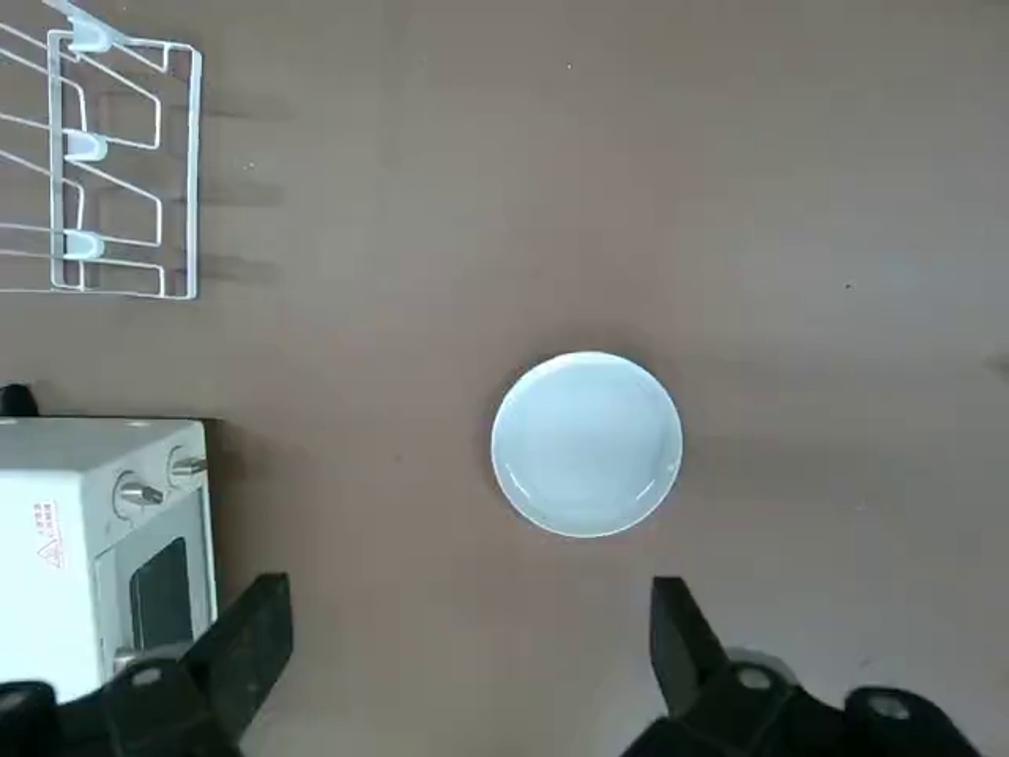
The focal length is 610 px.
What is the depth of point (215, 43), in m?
0.555
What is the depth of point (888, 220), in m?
0.577
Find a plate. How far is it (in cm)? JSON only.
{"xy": [587, 437], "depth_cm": 60.1}
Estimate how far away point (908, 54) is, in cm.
55.3
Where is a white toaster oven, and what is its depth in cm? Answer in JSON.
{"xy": [106, 552], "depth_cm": 43.8}
